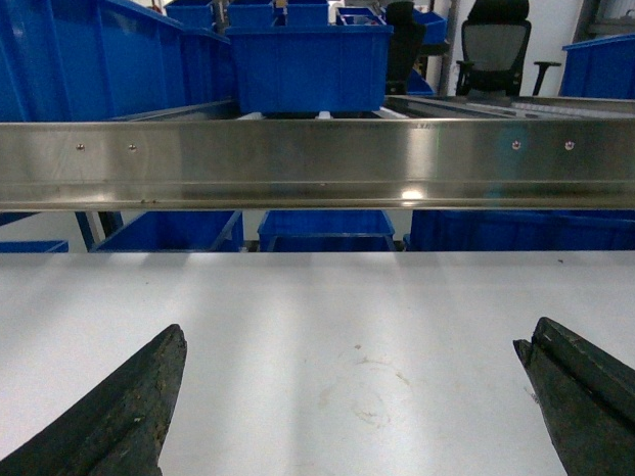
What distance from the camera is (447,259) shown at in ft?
1.74

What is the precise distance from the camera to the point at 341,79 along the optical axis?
0.90 m

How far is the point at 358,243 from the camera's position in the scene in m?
1.21

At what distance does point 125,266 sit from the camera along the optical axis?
527mm

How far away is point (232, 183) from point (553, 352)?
413mm

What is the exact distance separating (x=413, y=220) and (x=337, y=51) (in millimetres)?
442

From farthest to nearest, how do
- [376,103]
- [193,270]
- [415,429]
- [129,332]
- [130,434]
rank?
[376,103] → [193,270] → [129,332] → [415,429] → [130,434]

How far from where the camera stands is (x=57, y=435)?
6.6 centimetres

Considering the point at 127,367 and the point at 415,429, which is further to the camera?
the point at 415,429

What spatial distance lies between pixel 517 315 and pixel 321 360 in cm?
21.8

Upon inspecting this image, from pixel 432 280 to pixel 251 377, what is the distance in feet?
0.80

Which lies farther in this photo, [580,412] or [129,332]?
[129,332]

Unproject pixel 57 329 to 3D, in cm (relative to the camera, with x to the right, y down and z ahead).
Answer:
(-26.6, 9.4, 42.5)

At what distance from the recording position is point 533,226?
0.80 metres

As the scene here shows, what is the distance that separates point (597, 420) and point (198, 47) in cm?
95.5

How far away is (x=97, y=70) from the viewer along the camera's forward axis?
0.54 meters

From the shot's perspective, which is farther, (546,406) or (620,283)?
(620,283)

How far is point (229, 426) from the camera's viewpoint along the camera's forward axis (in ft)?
1.05

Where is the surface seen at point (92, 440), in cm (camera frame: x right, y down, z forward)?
(-3.6, 3.2, 6.6)

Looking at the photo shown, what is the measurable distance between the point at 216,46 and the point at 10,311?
2.379 ft

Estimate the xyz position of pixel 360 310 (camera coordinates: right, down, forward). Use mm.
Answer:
(46, 78, 445)

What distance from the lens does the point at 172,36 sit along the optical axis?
772 millimetres

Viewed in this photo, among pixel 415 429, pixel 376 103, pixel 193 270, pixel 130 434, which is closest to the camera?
pixel 130 434
